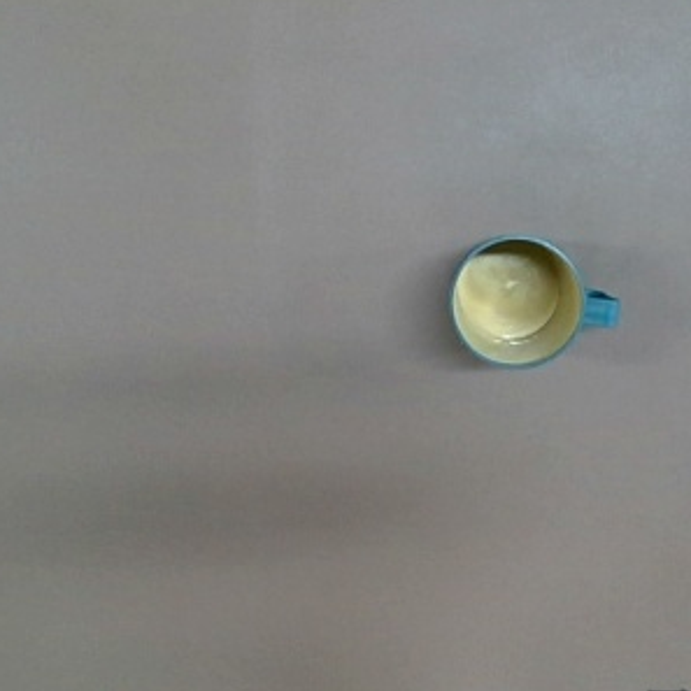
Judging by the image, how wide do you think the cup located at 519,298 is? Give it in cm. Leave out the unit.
8.9

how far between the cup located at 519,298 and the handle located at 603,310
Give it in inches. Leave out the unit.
2.3

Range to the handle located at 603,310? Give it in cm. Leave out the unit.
62.2

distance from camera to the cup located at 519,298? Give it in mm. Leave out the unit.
637

